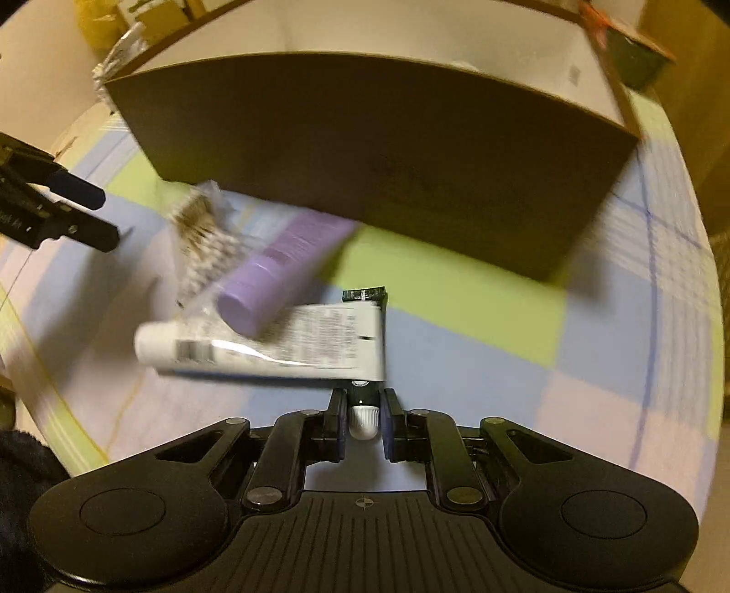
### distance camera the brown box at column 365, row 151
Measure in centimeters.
16.5 centimeters

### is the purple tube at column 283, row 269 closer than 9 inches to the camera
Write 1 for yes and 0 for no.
1

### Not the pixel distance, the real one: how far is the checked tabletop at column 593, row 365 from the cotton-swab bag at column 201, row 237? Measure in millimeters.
262 millimeters

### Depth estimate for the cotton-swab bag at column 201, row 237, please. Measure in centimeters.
20.0 centimeters

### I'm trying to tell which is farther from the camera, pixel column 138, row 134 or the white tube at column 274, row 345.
Pixel column 138, row 134

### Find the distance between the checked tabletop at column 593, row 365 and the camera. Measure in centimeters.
17.5 centimeters

